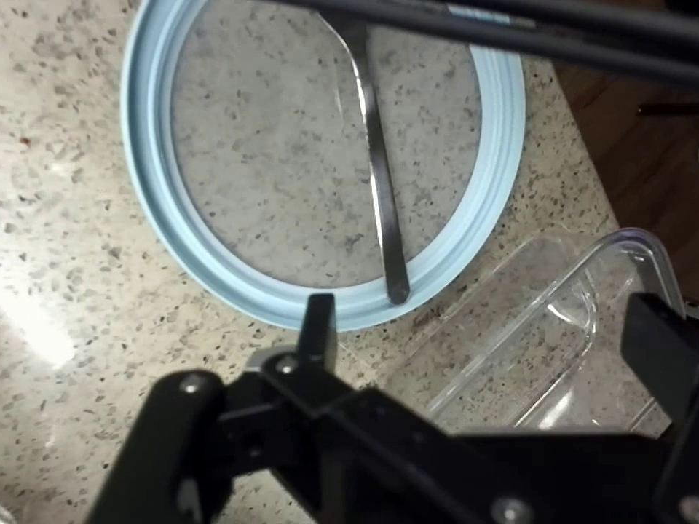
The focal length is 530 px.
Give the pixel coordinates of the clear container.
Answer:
[529, 319]

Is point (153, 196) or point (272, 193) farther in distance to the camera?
point (272, 193)

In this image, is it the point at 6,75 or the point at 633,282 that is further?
the point at 633,282

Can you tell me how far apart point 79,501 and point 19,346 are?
79mm

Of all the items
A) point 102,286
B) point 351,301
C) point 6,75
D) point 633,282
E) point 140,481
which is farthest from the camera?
point 633,282

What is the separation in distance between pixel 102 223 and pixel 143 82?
5.7 cm

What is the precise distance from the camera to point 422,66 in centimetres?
25.3

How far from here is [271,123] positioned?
0.762ft

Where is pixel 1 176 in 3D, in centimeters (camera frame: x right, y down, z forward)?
(-12.4, -3.1, 20.0)

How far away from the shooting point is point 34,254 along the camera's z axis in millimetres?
211

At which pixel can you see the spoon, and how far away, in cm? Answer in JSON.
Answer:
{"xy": [383, 193], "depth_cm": 26.3}

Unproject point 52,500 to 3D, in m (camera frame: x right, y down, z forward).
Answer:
(-0.128, 0.104, 0.241)

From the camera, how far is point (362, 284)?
0.888 feet

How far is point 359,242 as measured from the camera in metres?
0.265

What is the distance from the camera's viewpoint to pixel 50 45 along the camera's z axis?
0.640ft

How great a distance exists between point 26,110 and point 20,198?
3.2cm

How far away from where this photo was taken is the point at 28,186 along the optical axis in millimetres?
204

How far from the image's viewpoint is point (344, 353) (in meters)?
0.280
